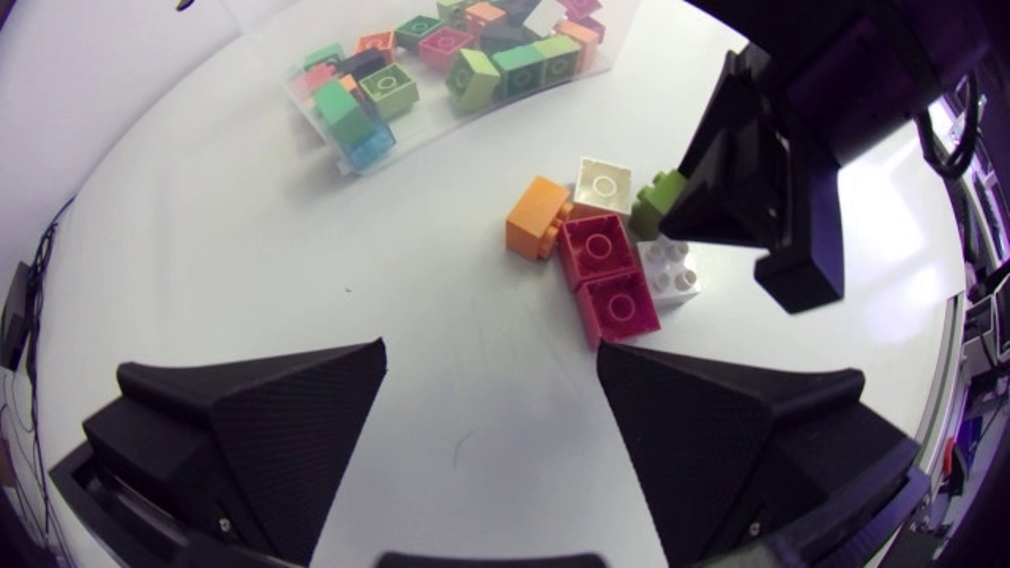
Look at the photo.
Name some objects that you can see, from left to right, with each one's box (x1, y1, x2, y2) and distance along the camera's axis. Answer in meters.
clear plastic container: [221, 0, 639, 172]; 0.159 m
green toy brick: [303, 43, 344, 69]; 0.131 m
green toy brick: [314, 80, 374, 147]; 0.165 m
orange toy brick: [355, 32, 396, 65]; 0.140 m
teal toy brick: [358, 65, 420, 120]; 0.171 m
teal toy brick: [395, 16, 443, 52]; 0.143 m
red toy brick: [418, 27, 475, 73]; 0.161 m
teal toy brick: [447, 49, 502, 112]; 0.196 m
teal toy brick: [492, 44, 544, 99]; 0.208 m
orange toy brick: [507, 177, 573, 260]; 0.166 m
white toy brick: [524, 0, 567, 38]; 0.173 m
teal toy brick: [533, 35, 581, 87]; 0.213 m
orange toy brick: [556, 21, 601, 73]; 0.205 m
red toy brick: [559, 215, 638, 290]; 0.178 m
white toy brick: [573, 158, 634, 221]; 0.184 m
red toy brick: [576, 271, 660, 350]; 0.163 m
teal toy brick: [628, 169, 688, 240]; 0.166 m
white toy brick: [638, 238, 701, 308]; 0.167 m

